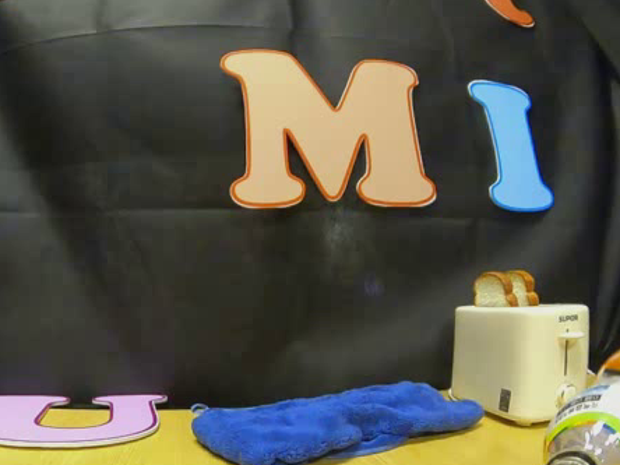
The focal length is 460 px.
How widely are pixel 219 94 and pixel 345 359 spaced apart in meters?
0.53

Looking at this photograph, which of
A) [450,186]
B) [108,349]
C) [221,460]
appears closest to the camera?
[221,460]

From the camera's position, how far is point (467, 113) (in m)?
0.82

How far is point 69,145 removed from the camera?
62.7cm

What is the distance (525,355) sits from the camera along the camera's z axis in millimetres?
492

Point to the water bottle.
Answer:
[595, 439]

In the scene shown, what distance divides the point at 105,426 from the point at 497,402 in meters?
0.52

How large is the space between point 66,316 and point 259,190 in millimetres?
371

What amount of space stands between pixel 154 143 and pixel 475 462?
2.138 feet

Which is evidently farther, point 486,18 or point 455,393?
point 486,18

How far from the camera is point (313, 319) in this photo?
27.44 inches

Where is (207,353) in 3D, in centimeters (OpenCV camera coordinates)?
(-15.5, 21.3, 65.2)

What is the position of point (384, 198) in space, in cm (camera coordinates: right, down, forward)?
(12.4, -6.4, 73.0)

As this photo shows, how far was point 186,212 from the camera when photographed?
0.67 meters

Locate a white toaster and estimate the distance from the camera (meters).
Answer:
(518, 359), 0.501 meters

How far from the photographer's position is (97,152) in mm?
638

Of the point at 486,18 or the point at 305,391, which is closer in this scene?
the point at 305,391

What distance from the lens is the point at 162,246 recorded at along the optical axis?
652mm

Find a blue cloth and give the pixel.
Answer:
[337, 422]

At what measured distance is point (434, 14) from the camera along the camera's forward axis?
2.831ft
